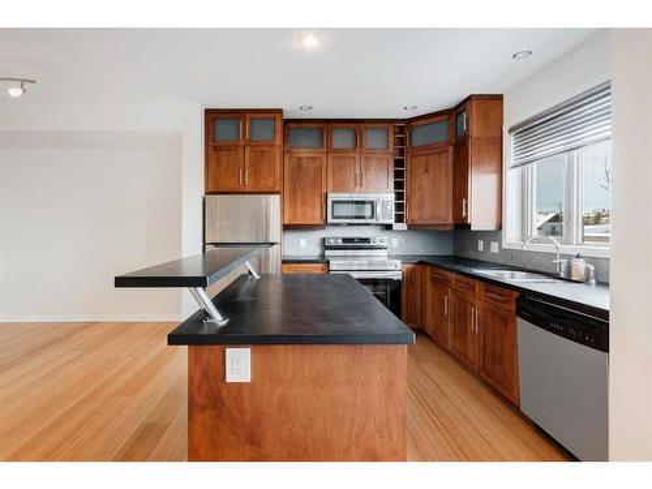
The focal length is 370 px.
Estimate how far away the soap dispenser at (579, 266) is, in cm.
238.1
